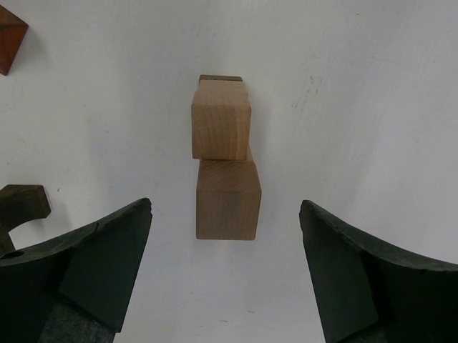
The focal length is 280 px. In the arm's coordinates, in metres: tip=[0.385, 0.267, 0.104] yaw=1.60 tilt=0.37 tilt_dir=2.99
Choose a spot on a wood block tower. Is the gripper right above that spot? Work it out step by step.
Wood block tower: pixel (227, 204)
Spot straight below the gripper: (224, 204)
Offset right in the image ≈ 0.000 m
Offset up in the image ≈ 0.012 m
Image right, in the arm's axes = (cos(yaw), sin(yaw)) = (cos(1.60), sin(1.60)) = (-0.029, 1.000)
Image up, in the arm's axes = (-sin(yaw), cos(yaw)) = (-1.000, -0.029)
Move = offset right × image right + offset up × image up = 0.000 × (-0.029, 1.000) + 0.012 × (-1.000, -0.029) = (-0.012, 0.000) m
New position = tip + move = (0.385, 0.267) + (-0.012, 0.000) = (0.373, 0.267) m
Length of the move = √((-0.012)² + 0.000²) = 0.012 m
Lined up (within 0.02 m)? 0.012 < 0.02, so yes
